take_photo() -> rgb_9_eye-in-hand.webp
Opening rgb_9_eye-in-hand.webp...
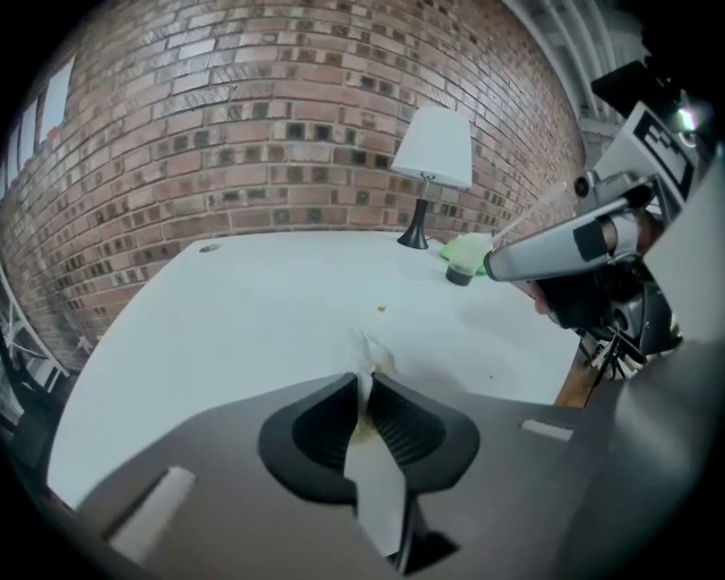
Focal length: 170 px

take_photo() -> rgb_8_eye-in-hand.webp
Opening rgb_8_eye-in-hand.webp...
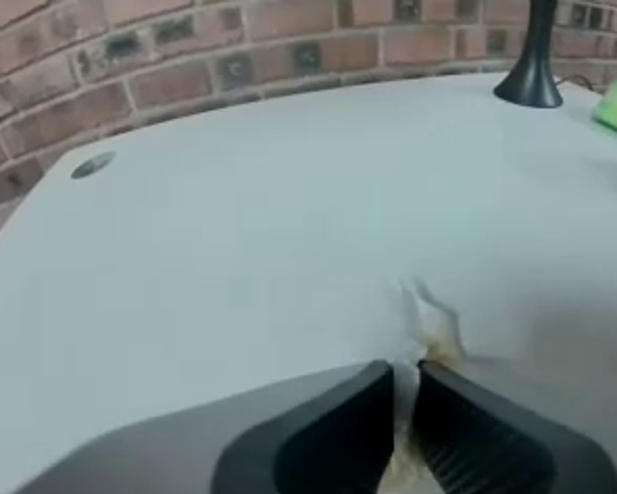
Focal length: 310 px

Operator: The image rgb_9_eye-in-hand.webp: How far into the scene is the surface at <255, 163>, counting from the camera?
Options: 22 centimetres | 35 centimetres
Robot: 35 centimetres
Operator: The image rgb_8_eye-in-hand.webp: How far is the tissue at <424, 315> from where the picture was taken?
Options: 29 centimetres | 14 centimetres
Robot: 14 centimetres
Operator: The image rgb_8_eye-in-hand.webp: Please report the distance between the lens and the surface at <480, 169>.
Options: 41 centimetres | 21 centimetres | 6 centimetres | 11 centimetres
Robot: 21 centimetres
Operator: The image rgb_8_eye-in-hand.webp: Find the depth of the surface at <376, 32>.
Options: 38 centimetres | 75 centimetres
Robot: 38 centimetres
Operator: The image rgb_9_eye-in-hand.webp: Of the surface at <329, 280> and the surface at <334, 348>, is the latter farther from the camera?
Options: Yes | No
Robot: No
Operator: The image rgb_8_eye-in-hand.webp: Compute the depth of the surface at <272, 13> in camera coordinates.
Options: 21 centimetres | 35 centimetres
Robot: 35 centimetres
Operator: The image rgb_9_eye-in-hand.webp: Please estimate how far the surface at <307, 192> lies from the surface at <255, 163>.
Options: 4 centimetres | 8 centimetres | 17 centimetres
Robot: 17 centimetres
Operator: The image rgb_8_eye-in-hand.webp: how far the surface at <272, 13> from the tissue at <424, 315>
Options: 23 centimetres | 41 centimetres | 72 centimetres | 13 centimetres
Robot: 41 centimetres
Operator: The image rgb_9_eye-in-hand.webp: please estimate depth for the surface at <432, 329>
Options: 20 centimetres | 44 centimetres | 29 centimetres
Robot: 20 centimetres
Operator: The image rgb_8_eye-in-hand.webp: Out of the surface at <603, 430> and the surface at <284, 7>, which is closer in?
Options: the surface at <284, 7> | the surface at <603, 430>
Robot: the surface at <603, 430>
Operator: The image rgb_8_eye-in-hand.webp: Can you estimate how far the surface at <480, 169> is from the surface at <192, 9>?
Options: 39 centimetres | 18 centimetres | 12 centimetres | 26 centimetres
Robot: 39 centimetres
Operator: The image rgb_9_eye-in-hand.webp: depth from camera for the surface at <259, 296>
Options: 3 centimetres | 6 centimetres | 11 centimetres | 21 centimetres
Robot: 21 centimetres
